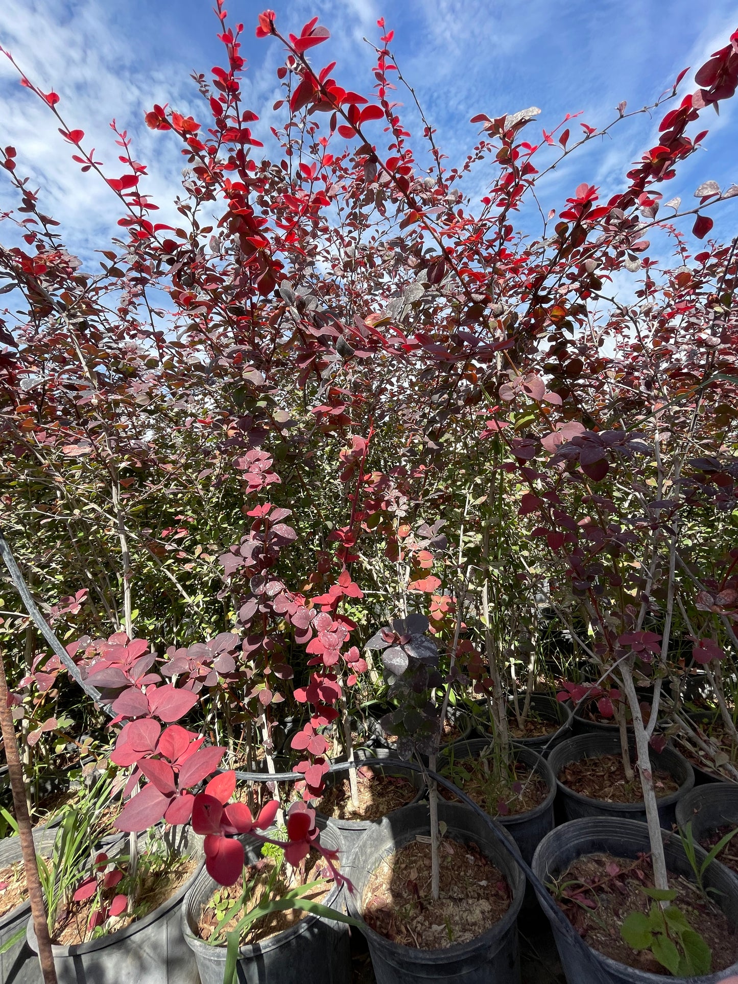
Length of the pot rim @ (620, 805)? Report lengths in m.
0.261 m.

depth from camera for the pot rim @ (620, 805)
Report lengths in m.
1.006 m.

